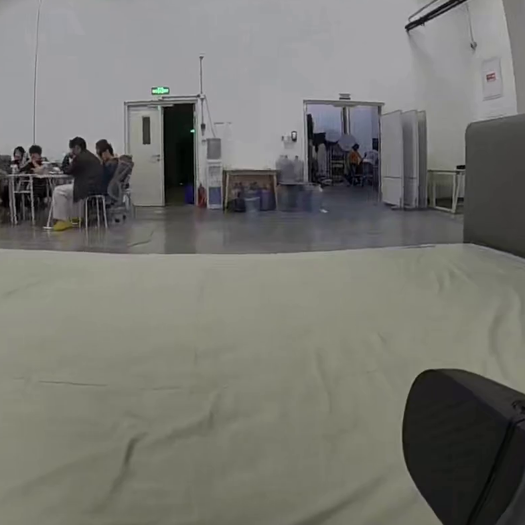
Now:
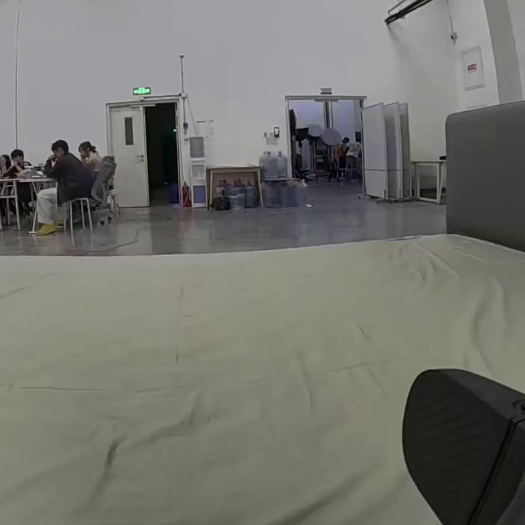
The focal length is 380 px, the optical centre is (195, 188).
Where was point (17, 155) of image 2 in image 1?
[35, 150]
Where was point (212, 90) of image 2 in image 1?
[230, 92]
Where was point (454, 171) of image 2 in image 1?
[472, 181]
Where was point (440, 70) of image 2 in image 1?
[459, 79]
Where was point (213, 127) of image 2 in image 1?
[231, 129]
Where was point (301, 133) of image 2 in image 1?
[318, 138]
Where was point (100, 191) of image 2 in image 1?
[115, 189]
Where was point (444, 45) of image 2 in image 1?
[464, 53]
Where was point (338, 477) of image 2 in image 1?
[357, 480]
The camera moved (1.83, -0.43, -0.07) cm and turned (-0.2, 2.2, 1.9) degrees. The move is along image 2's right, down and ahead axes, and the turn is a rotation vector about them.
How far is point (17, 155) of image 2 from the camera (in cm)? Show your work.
Same point in image 1: (35, 150)
Lens distortion: too large to triangulate
Depth ≈ 621.9 cm
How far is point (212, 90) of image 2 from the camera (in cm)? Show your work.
Same point in image 1: (230, 92)
Lens distortion: small
Corrected for the turn = (230, 92) rotated by (0.2, -2.2, -1.9) degrees = (212, 90)
Parallax in x = 212 − 212 = 0 px, too small to triangulate
Depth ≈ 734.1 cm
